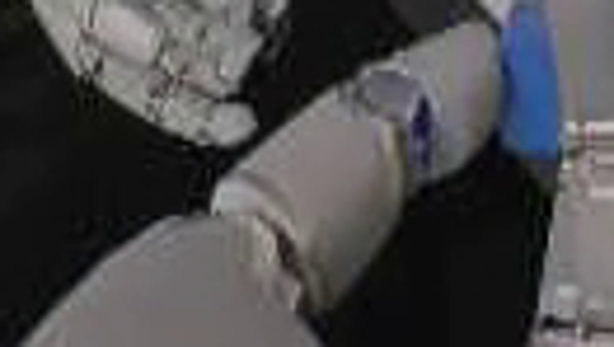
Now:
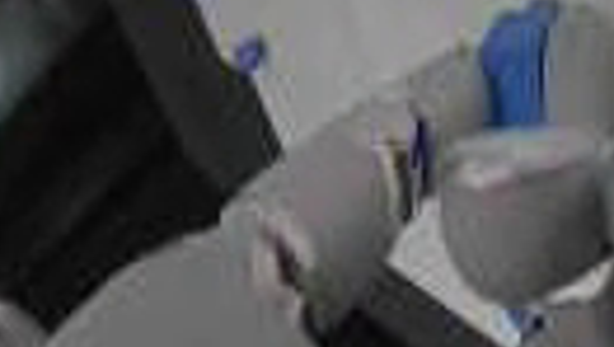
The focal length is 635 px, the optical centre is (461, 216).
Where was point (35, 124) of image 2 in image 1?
out of view
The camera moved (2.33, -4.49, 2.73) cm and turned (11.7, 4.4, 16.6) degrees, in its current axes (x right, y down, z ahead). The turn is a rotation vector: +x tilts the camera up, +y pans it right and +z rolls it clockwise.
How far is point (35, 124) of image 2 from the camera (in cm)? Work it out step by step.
In image 1: out of view, so can't triangulate
Depth ≈ 111.4 cm
